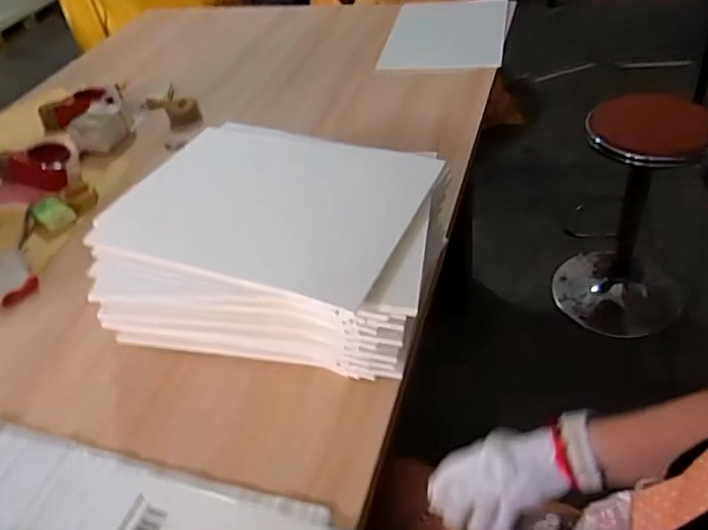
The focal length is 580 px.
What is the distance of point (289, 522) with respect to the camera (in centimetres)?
60.5

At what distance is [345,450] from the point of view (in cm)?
68.1

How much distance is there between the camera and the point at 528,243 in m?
2.17

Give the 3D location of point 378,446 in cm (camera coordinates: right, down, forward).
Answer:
(2.8, 21.1, 67.4)

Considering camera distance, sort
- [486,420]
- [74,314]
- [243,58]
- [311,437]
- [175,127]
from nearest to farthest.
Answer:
[311,437], [74,314], [175,127], [243,58], [486,420]

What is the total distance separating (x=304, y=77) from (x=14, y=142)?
77.1 cm

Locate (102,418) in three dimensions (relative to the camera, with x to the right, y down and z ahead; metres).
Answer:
(-0.322, 0.197, 0.742)

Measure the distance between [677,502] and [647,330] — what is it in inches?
69.10

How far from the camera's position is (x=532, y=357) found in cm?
190.5

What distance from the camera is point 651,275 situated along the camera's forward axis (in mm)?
2090

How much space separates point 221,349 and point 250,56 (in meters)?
1.04

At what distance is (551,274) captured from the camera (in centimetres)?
210.9

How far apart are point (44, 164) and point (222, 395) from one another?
0.72m

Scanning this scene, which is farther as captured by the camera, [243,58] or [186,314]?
[243,58]

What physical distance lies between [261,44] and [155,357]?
1.06m

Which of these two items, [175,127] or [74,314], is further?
[175,127]

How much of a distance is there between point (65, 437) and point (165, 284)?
233 millimetres

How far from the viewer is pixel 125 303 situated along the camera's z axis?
0.76m

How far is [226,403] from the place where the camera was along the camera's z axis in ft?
2.48

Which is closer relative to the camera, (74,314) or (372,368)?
(372,368)

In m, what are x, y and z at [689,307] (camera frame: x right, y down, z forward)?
(1.203, 0.151, 2.081)

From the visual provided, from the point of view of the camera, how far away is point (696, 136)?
141.5 cm

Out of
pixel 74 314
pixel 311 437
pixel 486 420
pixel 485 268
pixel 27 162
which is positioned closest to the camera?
pixel 311 437
